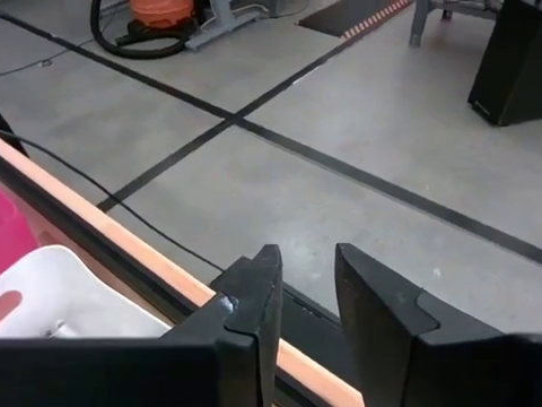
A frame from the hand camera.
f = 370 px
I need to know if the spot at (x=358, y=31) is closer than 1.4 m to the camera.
No.
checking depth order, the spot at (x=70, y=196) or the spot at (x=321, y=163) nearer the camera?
The spot at (x=70, y=196).
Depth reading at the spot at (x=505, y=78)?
1.71 m.
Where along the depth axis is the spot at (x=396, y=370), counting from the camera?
0.07 m.
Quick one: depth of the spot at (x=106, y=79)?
2.39 m.
